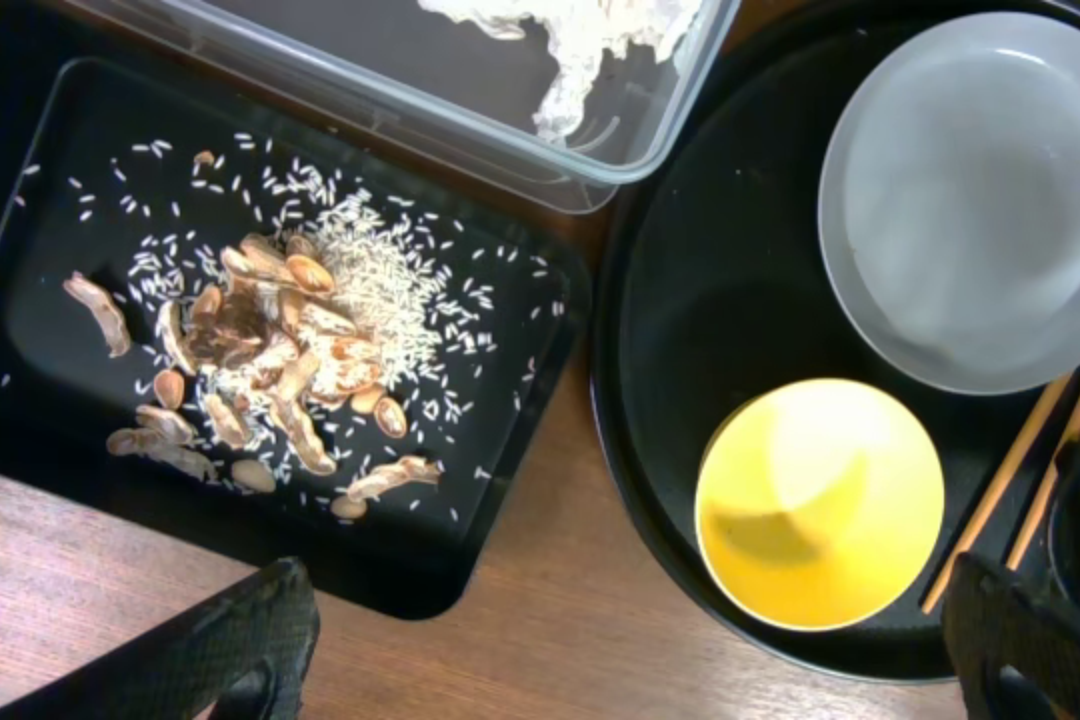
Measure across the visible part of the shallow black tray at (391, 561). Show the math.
True span ≈ 19.5 cm
Edges: (140, 522), (308, 128)
Span in the image = √((308 − 140)² + (522 − 128)²) = 428 px
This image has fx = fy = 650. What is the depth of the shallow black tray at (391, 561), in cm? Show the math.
Distance = focal length × true span ÷ span in the image = 650 × 19.5 ÷ 428 = 29.6 cm
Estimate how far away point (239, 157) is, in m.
0.30
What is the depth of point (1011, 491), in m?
0.36
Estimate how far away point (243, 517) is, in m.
0.31
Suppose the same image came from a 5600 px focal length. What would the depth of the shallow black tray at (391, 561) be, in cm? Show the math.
Distance = focal length × true span ÷ span in the image = 5600 × 19.5 ÷ 428 = 255.1 cm
